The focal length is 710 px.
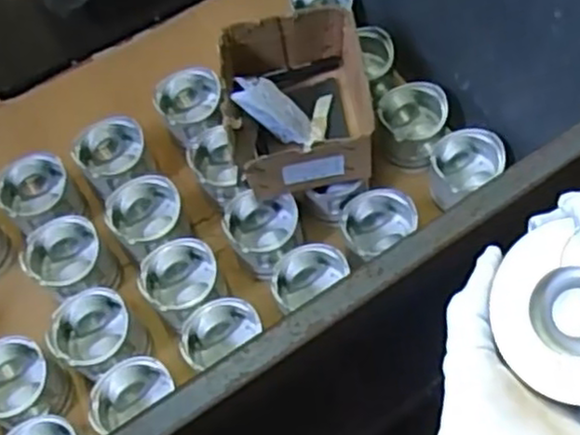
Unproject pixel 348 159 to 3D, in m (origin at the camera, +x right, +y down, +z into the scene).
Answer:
(0.070, -0.068, 0.841)

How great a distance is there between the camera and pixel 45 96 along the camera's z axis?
3.703 feet

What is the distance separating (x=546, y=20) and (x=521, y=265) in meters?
0.44

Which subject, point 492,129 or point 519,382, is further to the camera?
point 492,129

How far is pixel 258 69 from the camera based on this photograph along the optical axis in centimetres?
96.2

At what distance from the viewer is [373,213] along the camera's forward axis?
890 mm

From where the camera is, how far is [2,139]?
1.10 m

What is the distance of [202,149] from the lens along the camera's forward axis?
0.97 m

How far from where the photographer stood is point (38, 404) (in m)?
0.83

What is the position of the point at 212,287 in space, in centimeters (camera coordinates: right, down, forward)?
(-9.2, 8.4, 86.4)

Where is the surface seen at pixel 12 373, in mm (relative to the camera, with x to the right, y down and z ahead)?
(-322, 183, 857)

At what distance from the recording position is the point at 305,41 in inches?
36.63

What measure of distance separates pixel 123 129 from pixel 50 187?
12.4 cm

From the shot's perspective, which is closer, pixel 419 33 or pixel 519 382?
pixel 519 382

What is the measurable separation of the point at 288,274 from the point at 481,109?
0.33 m

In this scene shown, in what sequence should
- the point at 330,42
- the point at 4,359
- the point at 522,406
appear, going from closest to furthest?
the point at 522,406 < the point at 4,359 < the point at 330,42

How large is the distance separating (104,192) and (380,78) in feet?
1.32

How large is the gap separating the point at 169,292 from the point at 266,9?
0.53 metres

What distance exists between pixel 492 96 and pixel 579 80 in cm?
17.3

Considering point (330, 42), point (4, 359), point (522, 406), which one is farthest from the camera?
point (330, 42)

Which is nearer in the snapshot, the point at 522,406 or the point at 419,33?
the point at 522,406

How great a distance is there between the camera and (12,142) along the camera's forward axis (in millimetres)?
1110

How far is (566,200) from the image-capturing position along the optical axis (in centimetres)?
34.0
